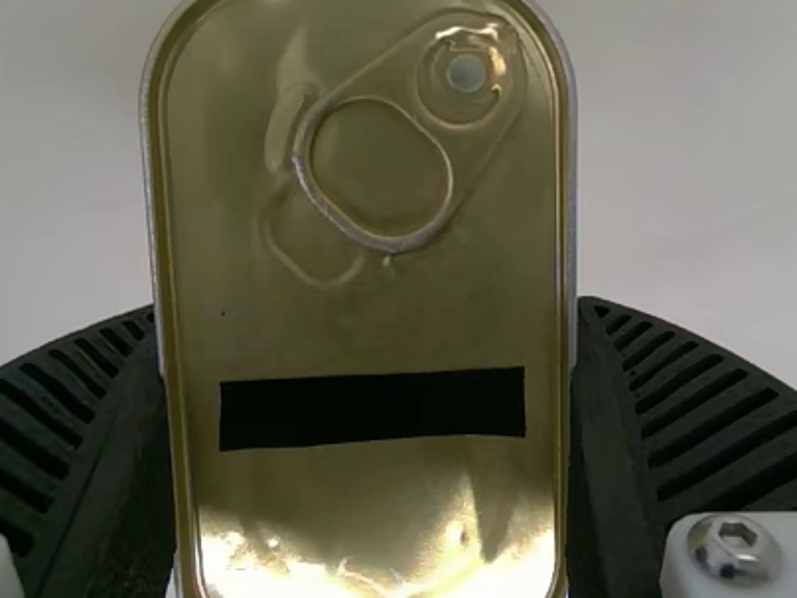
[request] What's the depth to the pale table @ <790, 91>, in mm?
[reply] approximately 252 millimetres
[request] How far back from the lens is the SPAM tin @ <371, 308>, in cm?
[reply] approximately 10.3 centimetres
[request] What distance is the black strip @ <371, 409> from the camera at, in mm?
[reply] approximately 104 millimetres
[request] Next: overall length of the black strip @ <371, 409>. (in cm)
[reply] approximately 4.1 centimetres
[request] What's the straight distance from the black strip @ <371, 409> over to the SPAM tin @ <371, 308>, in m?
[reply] approximately 0.014 metres
